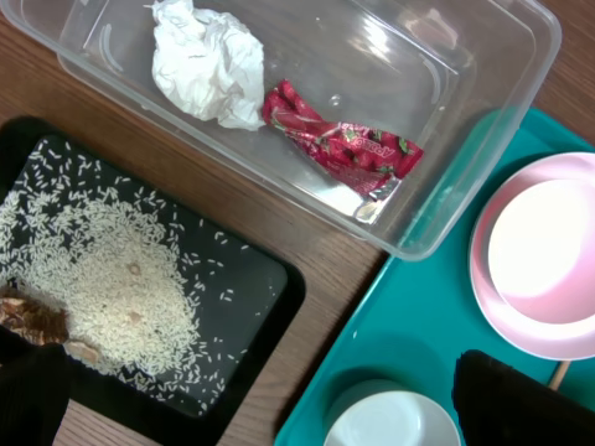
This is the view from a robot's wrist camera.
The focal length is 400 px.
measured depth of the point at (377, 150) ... 315 mm
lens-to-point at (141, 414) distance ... 343 mm
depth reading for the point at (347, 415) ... 373 mm
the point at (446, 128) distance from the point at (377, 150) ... 94 mm
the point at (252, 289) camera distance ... 359 mm
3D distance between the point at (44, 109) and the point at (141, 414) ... 277 mm
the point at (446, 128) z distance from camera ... 369 mm
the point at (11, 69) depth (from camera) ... 315 mm
